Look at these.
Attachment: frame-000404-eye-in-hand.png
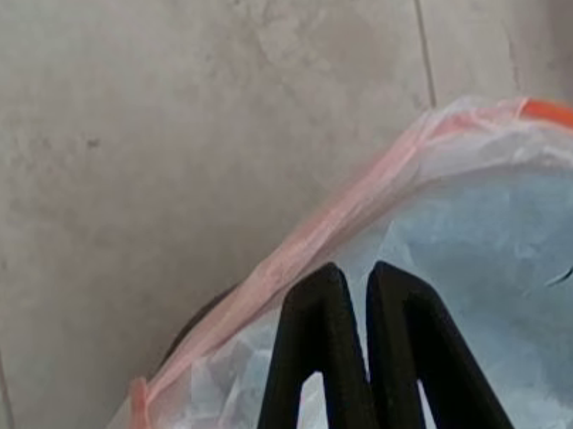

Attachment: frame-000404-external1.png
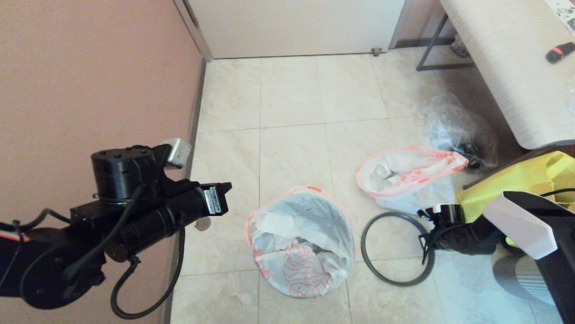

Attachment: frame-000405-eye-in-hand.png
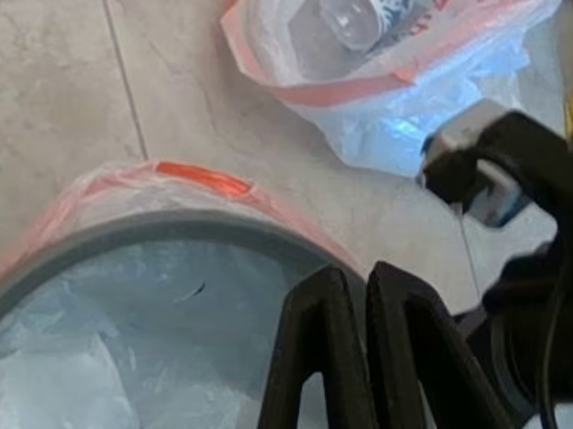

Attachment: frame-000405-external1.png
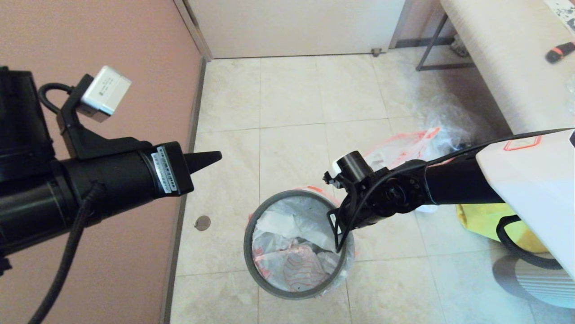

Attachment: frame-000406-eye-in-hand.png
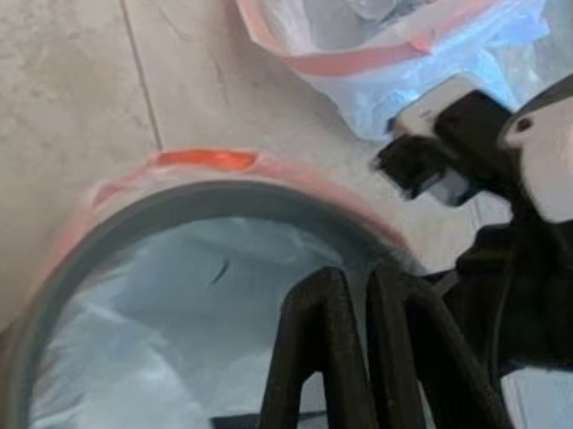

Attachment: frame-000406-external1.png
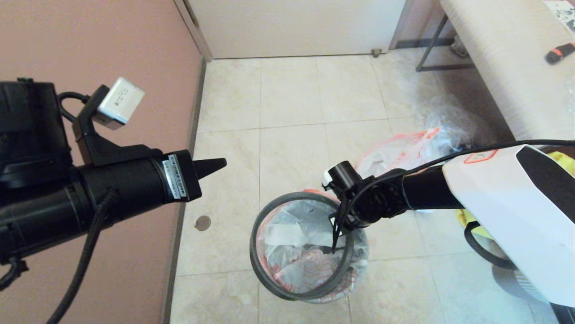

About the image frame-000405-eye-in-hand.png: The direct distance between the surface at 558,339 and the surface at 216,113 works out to 0.490 metres.
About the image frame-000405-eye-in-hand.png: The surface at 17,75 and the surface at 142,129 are 0.103 metres apart.
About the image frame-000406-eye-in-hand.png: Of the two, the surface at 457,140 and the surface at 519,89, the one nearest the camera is the surface at 457,140.
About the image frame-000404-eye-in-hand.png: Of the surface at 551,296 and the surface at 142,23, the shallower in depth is the surface at 551,296.
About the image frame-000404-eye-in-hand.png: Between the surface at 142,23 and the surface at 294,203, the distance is 0.144 metres.
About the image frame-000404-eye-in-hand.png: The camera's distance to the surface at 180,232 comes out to 0.571 metres.
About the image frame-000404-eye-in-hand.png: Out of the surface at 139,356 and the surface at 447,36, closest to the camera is the surface at 139,356.
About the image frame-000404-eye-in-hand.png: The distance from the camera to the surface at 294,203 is 0.597 metres.
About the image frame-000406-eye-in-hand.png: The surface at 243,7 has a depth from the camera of 0.745 metres.
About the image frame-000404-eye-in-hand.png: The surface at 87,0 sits 0.573 metres from the camera.
